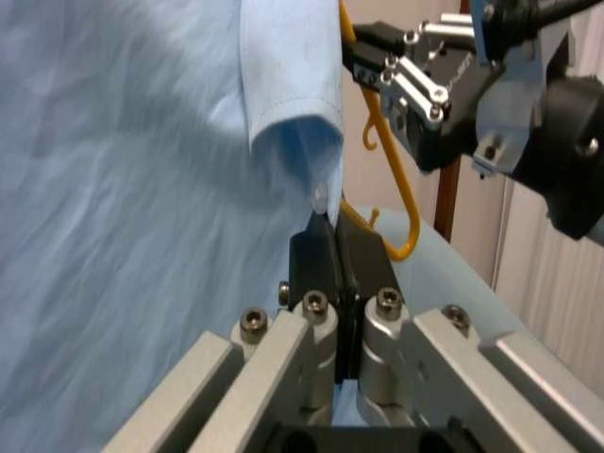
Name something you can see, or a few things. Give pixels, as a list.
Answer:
- hanger (401,189)
- fabric (142,189)

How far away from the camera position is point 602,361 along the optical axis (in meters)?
0.834
